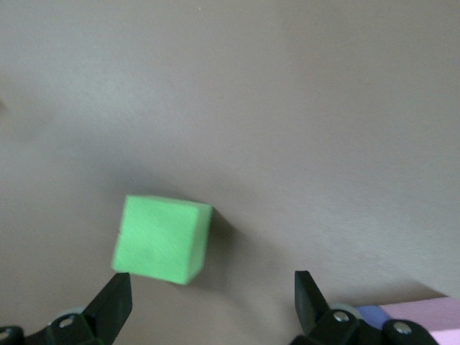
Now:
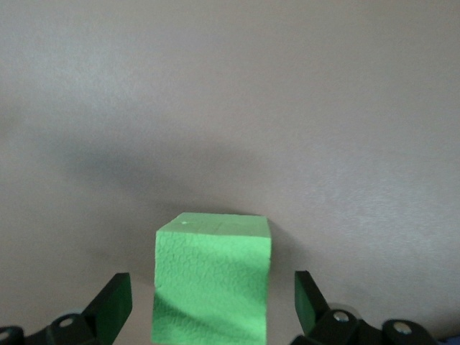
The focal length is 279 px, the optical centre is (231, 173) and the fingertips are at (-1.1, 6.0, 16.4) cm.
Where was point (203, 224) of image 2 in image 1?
[162, 200]
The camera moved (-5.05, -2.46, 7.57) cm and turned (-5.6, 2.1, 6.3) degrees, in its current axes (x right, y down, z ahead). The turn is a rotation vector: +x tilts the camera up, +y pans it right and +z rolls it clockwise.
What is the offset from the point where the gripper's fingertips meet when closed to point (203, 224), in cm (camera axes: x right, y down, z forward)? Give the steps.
In image 1: (162, 200)
Lens distortion: small
Without the rotation = (162, 200) rotated by (5.6, -2.1, -6.3) degrees = (153, 181)
Shift in x = 153 - 203 = -50 px
Pixels from centre = 153 - 231 = -78 px
Depth = (focal length · move right - pixels from centre · move ahead) / shift = (279 · (-5.05) - (-78) · 7.57) / (-50) = (-1408.95 - (-590.46)) / (-50) = -818.49 / (-50) = 16.4 cm
Right of the camera = (x - centre x) · depth / focal length = (203 - 231) · 16.4 / 279 = -1.6 cm
Down from the camera = (y - centre y) · depth / focal length = (224 - 173) · 16.4 / 279 = 3.0 cm
From the fingertips = (right, down, depth) - fingertips = (-1.6, 3.0, 16.4) - (-1.1, 6.0, 16.4) = (-0.5, -3.0, 0.0) cm
Would the fingertips close on that exact spot? no
